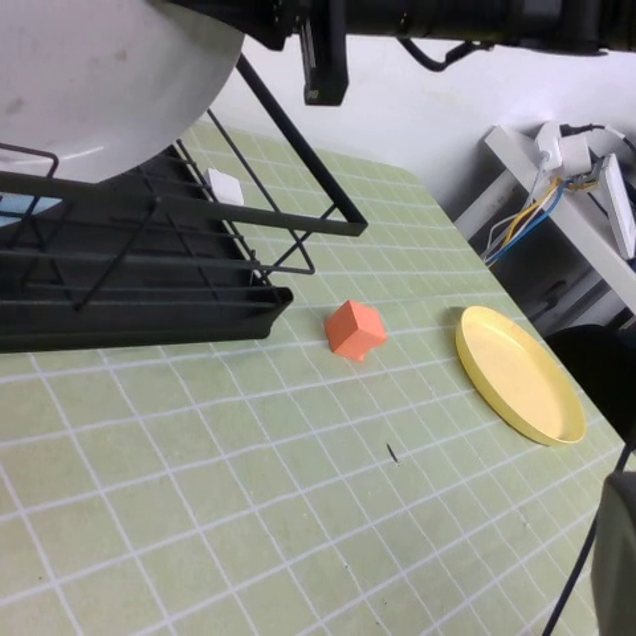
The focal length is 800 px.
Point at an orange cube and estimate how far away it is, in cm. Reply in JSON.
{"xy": [355, 330], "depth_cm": 70.2}
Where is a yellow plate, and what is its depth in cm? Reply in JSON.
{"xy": [518, 372], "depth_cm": 94.9}
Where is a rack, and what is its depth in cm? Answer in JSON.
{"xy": [104, 278], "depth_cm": 47.9}
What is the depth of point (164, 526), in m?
0.467
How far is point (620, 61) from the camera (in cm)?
137.1
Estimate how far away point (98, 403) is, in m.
0.498
